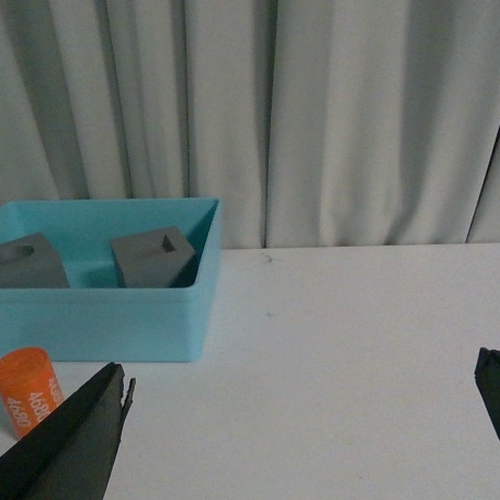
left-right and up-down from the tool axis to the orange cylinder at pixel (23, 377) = 19.4 centimeters left, 18.8 centimeters down
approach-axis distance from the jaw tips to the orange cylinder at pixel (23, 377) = 18.9 centimeters
